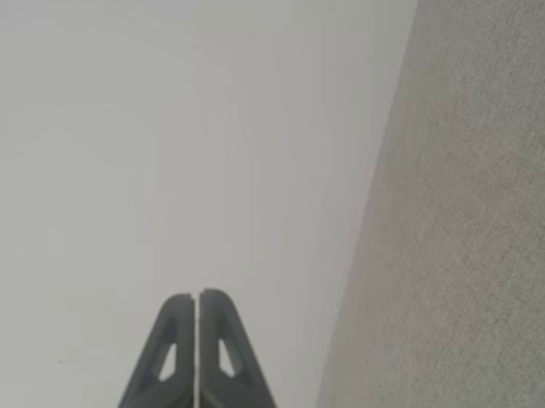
distance from pixel <544, 247> to pixel <534, 362>, in mm? Number only.
46
Measure pixel <507, 386> to pixel <521, 363>, straight line. [mm] Number only.
15
Distance of pixel <493, 80> relative to pixel <514, 354>, in mm? Number only.
127
